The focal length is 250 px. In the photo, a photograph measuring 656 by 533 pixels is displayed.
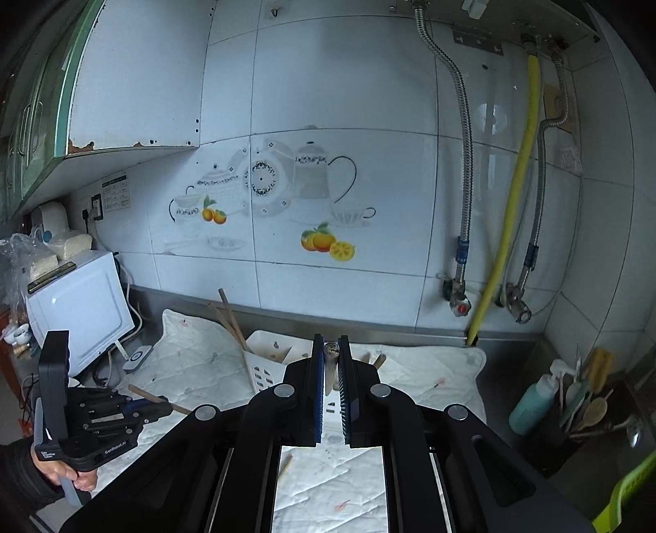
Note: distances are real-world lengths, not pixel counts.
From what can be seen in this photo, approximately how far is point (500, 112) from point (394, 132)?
0.679ft

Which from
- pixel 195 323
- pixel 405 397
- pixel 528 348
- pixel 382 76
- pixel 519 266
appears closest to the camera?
pixel 405 397

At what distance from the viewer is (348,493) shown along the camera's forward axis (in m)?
0.267

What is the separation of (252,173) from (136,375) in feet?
1.719

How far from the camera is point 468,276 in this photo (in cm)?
41.7

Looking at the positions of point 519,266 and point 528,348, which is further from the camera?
point 528,348

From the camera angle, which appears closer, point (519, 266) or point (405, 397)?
point (405, 397)

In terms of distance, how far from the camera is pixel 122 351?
49.2 cm

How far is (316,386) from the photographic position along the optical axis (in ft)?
0.271

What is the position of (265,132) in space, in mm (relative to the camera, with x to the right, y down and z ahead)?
(-112, -265, 393)

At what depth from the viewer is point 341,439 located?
1.180 feet

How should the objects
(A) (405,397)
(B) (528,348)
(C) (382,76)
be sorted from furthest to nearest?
1. (B) (528,348)
2. (C) (382,76)
3. (A) (405,397)

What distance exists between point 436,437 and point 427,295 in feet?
1.366

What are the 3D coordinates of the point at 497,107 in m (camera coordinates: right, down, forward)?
(0.293, -0.296, 0.284)

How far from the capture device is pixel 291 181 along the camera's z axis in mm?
422

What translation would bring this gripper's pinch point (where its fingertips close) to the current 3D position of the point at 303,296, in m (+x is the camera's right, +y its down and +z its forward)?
(-0.048, -0.001, 0.379)

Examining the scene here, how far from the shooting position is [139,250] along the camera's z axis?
0.573 meters

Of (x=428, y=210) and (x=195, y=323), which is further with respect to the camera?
(x=195, y=323)

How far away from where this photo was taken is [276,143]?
1.307ft

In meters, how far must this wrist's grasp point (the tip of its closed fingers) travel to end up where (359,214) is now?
0.331

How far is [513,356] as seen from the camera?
16.68 inches

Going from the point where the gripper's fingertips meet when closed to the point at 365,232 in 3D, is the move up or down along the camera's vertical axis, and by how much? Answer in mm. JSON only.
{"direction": "up", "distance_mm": 118}

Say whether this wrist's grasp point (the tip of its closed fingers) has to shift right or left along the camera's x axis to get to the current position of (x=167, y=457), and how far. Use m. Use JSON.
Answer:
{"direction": "left", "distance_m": 0.044}

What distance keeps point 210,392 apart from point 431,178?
0.573m

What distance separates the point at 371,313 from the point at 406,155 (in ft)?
0.990

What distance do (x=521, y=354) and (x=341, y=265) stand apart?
0.448 meters

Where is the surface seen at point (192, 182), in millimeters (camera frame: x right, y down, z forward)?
(-289, -207, 459)
